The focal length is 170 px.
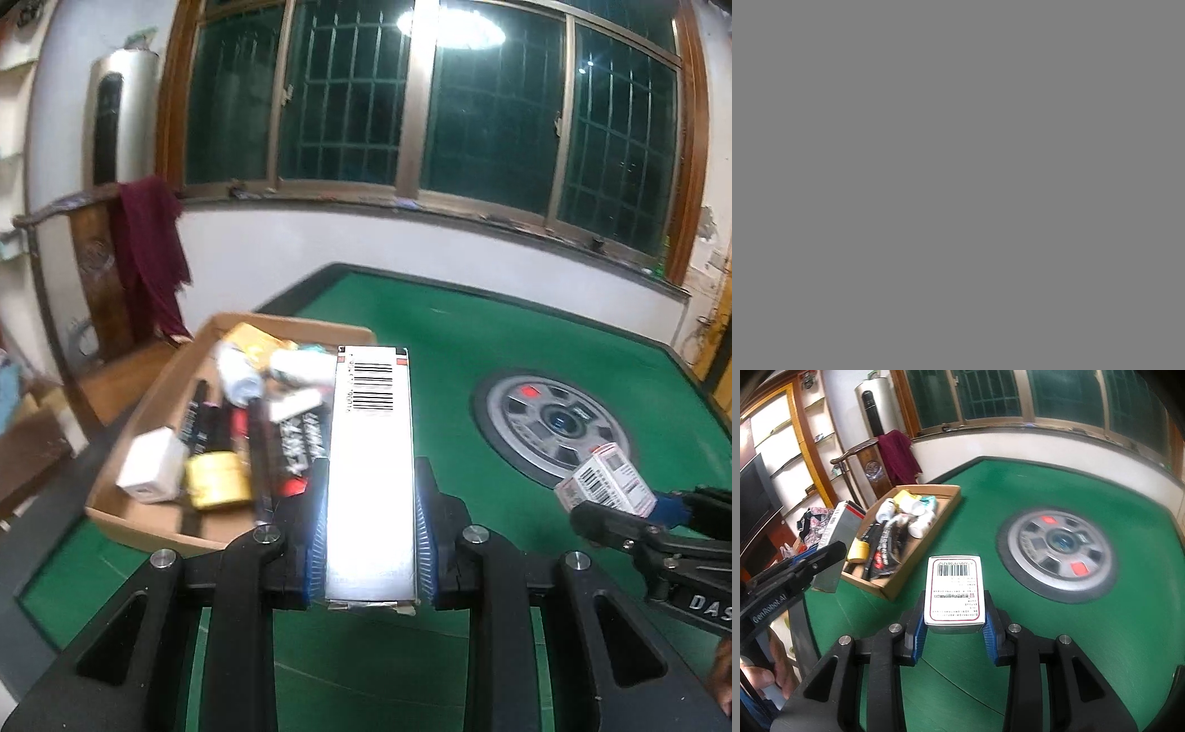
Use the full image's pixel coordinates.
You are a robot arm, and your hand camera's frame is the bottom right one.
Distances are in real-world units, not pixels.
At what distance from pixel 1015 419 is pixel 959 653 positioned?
149.7 cm

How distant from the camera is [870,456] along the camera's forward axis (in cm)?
84.0

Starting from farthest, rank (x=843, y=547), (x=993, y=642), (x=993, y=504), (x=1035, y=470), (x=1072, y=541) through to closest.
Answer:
(x=1035, y=470), (x=993, y=504), (x=1072, y=541), (x=843, y=547), (x=993, y=642)

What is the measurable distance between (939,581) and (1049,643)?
7.2 centimetres

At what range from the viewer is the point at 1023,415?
0.913 metres

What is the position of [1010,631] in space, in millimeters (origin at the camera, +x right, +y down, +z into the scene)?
(27, 38, 74)

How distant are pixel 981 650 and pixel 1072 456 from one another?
1282 millimetres

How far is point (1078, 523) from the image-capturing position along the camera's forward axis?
260 millimetres

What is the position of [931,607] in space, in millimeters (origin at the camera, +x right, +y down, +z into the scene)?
(-13, 30, 93)

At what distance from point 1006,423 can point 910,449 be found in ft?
2.560

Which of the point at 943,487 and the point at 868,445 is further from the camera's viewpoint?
the point at 868,445

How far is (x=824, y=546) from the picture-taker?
135 mm

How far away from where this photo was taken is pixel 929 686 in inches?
5.45

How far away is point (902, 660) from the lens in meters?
0.065

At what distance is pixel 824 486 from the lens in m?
1.262

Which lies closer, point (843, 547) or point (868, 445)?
point (843, 547)

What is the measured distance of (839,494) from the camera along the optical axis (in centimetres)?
147.2
